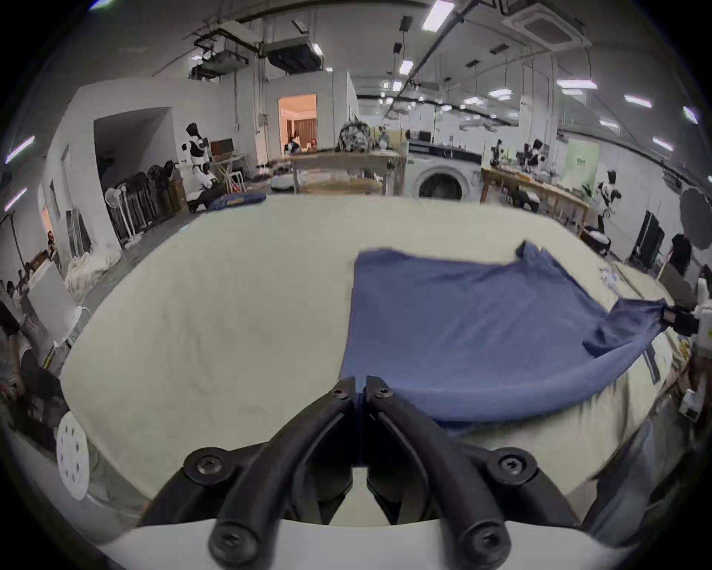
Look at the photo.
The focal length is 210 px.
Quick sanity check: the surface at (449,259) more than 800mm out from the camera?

Nope

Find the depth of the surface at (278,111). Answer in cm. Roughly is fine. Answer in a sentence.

Seen from the camera, the surface at (278,111) lies at a depth of 446cm.

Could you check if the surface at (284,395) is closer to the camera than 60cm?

Yep

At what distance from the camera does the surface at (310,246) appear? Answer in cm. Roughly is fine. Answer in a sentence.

The camera is separated from the surface at (310,246) by 52cm.

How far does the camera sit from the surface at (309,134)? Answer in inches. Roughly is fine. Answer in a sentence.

Seen from the camera, the surface at (309,134) lies at a depth of 201in.

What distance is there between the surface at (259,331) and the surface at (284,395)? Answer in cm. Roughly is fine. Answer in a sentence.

The surface at (259,331) and the surface at (284,395) are 12cm apart.

